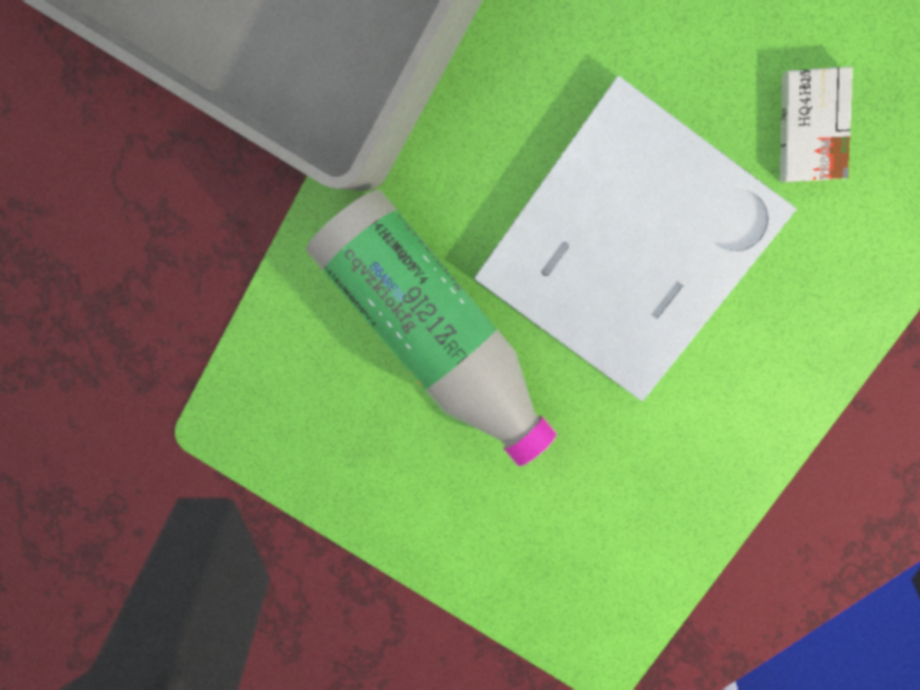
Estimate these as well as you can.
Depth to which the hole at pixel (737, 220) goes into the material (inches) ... 0.2
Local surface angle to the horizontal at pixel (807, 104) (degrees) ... 0
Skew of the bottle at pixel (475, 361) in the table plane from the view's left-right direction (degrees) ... 49
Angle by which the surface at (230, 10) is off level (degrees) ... 0
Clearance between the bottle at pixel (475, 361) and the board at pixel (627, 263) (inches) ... 0.4
